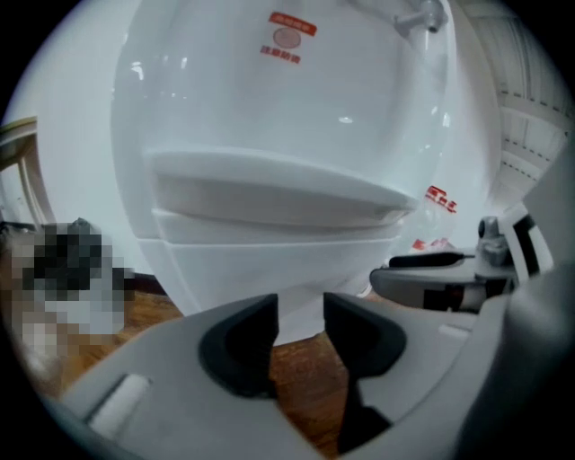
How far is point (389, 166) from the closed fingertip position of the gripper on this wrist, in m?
0.15

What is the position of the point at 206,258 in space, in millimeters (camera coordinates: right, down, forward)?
(-57, 20, 81)

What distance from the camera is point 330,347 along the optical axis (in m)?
0.32

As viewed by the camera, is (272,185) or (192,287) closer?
(272,185)

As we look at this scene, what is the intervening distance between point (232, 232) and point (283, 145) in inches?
2.81

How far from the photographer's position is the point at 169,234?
68 millimetres

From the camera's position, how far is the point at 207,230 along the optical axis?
0.240 feet

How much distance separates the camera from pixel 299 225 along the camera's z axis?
87mm

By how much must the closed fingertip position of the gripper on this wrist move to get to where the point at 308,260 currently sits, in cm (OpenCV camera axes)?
(0.7, -2.5, 0.7)

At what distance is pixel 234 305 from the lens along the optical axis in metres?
0.07

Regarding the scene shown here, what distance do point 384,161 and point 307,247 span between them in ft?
0.38

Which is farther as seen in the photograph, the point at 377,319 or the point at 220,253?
the point at 220,253

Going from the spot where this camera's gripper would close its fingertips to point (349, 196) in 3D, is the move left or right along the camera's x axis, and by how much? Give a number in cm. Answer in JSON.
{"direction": "right", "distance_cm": 2.2}

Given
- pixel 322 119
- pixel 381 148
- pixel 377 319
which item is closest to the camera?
pixel 377 319

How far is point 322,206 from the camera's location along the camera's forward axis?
0.07 meters

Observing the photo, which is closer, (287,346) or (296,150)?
(296,150)

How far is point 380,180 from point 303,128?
0.305 ft

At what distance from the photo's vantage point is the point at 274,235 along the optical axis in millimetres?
99

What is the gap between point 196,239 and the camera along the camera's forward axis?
0.242 ft

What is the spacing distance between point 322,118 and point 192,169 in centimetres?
9.1

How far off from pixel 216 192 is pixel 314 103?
0.09 m

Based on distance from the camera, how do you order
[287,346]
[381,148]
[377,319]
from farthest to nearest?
[287,346] > [381,148] > [377,319]

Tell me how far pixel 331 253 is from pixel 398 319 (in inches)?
3.15

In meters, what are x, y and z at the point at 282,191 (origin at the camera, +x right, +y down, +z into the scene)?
(-0.004, -0.017, 0.059)

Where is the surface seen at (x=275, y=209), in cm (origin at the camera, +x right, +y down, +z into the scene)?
(-0.8, -1.0, 6.9)

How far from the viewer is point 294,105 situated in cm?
7.2

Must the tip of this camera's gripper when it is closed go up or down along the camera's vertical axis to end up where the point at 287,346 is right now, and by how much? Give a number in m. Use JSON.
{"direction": "down", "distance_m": 0.277}
